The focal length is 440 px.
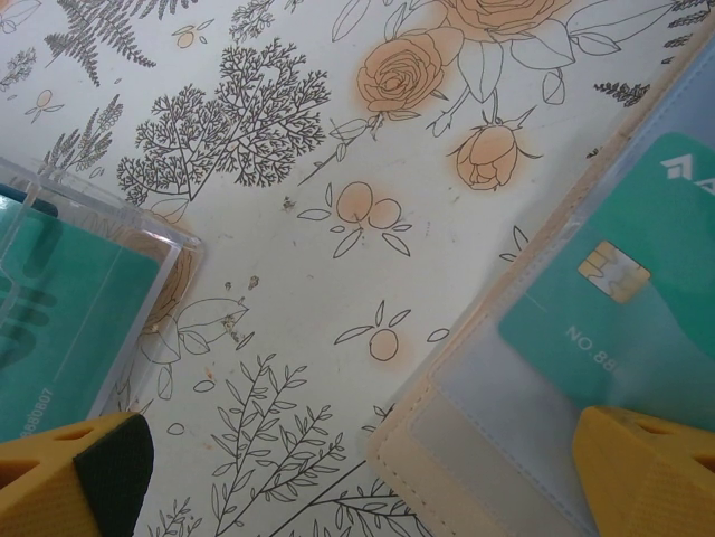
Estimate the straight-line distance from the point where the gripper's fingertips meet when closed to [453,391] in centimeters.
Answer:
2.7

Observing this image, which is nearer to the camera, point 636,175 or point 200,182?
point 636,175

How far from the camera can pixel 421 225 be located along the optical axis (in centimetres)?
12.2

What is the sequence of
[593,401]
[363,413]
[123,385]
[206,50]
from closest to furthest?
[593,401] < [363,413] < [123,385] < [206,50]

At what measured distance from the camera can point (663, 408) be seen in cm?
8.6

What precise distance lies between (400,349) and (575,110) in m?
0.078

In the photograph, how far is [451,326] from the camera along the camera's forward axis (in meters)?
0.113

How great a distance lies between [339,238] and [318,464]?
0.062m

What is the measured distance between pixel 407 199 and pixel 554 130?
0.043m

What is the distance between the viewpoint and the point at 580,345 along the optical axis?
0.314ft

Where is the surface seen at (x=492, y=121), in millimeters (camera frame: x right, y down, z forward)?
(39, -41, 122)

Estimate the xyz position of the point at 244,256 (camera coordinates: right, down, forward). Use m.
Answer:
(-0.034, -0.004, 0.138)

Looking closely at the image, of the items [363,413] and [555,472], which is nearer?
[555,472]

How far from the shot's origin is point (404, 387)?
0.374 ft

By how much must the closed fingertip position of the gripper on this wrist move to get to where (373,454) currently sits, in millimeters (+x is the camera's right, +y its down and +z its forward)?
(3, 13, 19)

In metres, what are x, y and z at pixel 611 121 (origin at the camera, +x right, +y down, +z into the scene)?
(0.066, -0.038, 0.111)

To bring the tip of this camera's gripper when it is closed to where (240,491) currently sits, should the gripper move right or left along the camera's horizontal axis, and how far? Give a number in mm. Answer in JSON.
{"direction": "left", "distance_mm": 33}

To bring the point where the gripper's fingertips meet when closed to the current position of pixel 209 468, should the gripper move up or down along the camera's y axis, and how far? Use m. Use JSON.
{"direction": "down", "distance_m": 0.023}

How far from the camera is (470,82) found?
4.97 inches

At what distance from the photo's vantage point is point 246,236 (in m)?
0.140

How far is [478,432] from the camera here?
0.102 meters

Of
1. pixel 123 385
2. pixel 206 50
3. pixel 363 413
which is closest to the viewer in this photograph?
pixel 363 413

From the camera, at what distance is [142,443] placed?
9.1 centimetres

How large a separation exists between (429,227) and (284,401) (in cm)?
6.3

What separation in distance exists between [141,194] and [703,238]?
0.166 meters

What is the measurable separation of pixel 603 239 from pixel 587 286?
0.012 metres

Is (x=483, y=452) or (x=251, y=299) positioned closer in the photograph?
(x=483, y=452)
